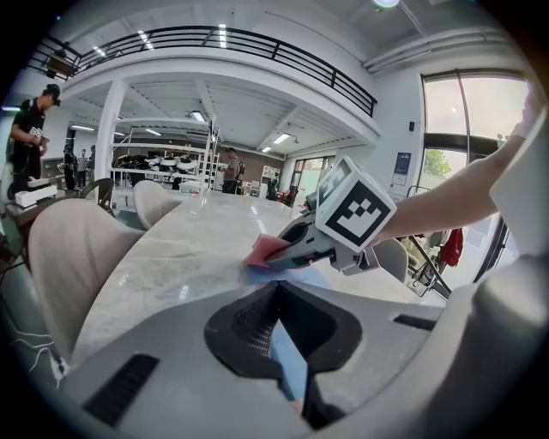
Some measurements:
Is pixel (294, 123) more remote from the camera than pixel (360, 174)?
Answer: Yes
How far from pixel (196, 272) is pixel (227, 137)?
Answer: roughly 636.8 cm
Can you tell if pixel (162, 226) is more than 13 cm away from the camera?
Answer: Yes
